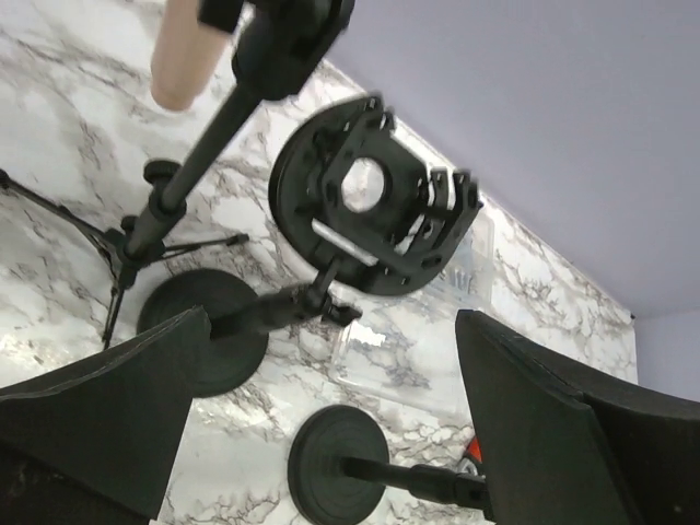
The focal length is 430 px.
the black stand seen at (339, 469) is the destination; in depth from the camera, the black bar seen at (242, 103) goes farther
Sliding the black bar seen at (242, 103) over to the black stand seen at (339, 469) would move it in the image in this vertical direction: down.
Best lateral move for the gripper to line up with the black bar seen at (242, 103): left.
